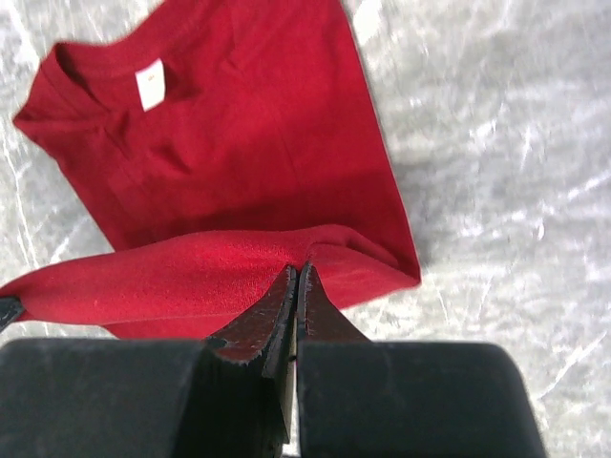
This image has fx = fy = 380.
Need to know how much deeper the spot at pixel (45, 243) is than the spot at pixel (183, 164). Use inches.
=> Roughly 3.4in.
